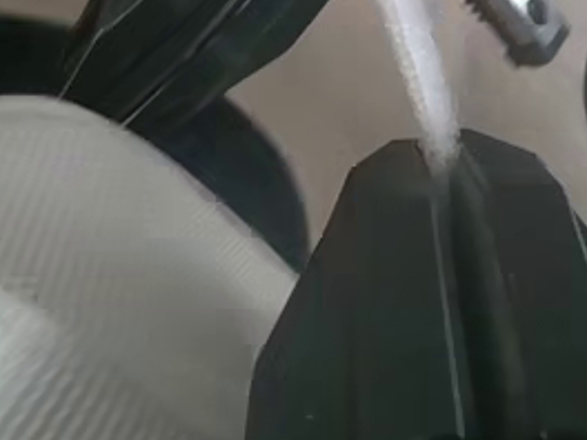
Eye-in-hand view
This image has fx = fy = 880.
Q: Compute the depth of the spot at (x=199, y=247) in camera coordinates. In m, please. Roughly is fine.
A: approx. 0.10 m
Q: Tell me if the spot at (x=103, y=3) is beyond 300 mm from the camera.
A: no
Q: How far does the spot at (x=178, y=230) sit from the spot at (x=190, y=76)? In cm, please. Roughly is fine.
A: approx. 5 cm
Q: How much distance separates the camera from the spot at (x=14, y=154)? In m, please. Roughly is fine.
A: approx. 0.10 m
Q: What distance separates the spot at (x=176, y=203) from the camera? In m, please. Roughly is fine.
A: approx. 0.11 m
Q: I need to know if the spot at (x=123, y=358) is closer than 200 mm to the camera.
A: yes
